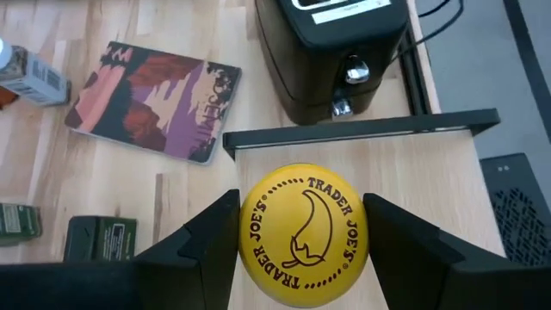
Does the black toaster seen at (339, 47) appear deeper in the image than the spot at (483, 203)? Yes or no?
Yes.
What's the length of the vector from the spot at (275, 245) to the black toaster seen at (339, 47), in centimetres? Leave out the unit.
21.0
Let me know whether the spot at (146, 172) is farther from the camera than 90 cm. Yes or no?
No.
